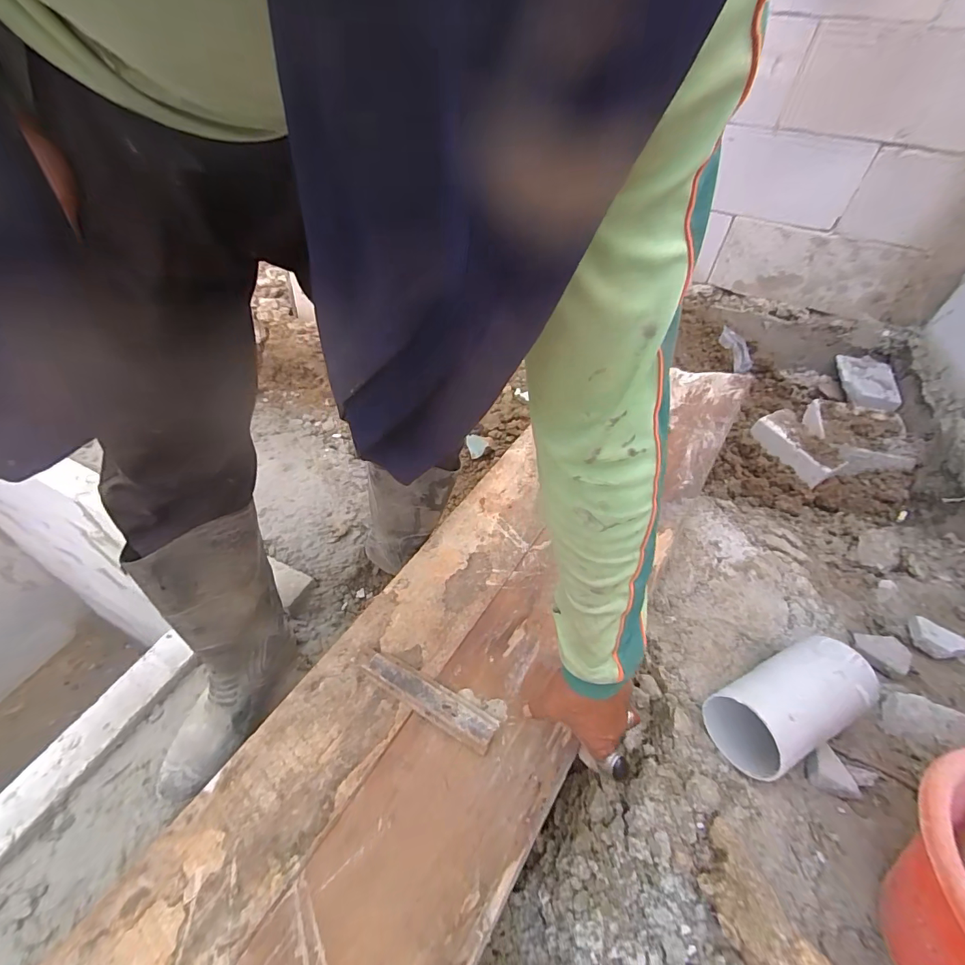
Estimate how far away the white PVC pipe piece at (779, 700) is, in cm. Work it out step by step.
Opposite edges: (721, 755), (857, 652)
True size ~ 20.3 cm
Apparent size = sqrt((857 - 721)**2 + (755 - 652)**2) = 171 px
Focal length ~ 430 px
Distance from the camera = focal length * true size / apparent size = 430 * 20.3 / 171 = 51.0 cm
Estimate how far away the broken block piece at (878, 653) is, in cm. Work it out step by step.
Opposite edges: (853, 633), (908, 674)
True size ~ 9.8 cm
Apparent size = sqrt((908 - 853)**2 + (674 - 633)**2) = 69 px
Distance from the camera = focal length * true size / apparent size = 430 * 9.8 / 69 = 61.1 cm
